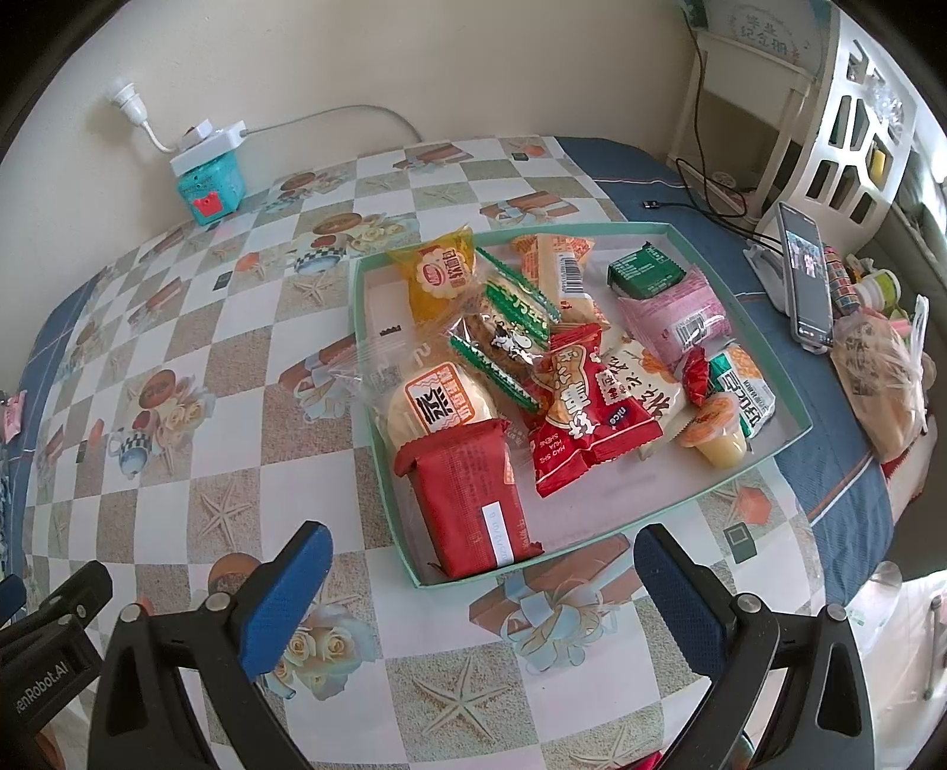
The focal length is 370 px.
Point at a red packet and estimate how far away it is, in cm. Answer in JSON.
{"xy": [461, 471], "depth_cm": 14.9}
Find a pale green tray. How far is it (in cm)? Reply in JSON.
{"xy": [754, 340], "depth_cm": 23.2}
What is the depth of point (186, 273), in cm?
30.3
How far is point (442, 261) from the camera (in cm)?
21.4
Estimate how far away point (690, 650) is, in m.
0.064
